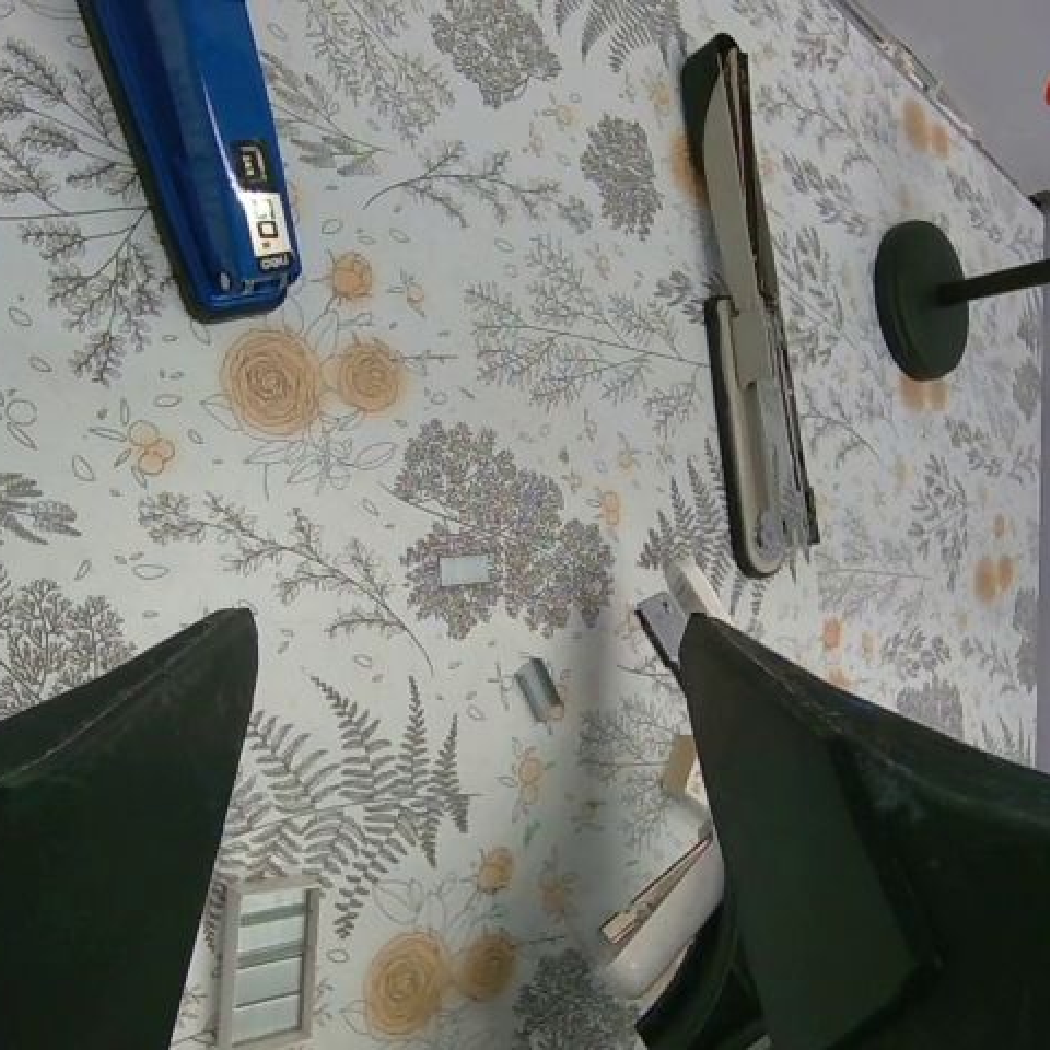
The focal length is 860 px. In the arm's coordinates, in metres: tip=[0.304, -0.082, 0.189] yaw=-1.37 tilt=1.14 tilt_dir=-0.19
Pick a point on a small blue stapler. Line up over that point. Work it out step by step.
Small blue stapler: pixel (180, 64)
Where the gripper would land: (142, 634)
Error right in the picture ≈ -0.014 m (measured in the arm's xy plane; from this camera angle, the point appears right of the landing spot)
Error up in the picture ≈ 0.170 m
Picture right, in the arm's axes = (cos(yaw), sin(yaw)) = (cos(-1.37), sin(-1.37)) = (0.199, -0.980)
Picture up, in the arm's axes = (-sin(yaw), cos(yaw)) = (0.980, 0.199)
Move = error right · picture right + error up · picture up = -0.014 · (0.199, -0.980) + 0.170 · (0.980, 0.199) = (0.164, 0.048) m
Goal = tip + move = (0.304, -0.082) + (0.164, 0.048) = (0.468, -0.034) m
Distance to move = √(0.164² + 0.048²) = 0.171 m
Lined up before moving (within 0.02 m)? 0.171 ≥ 0.02, so no
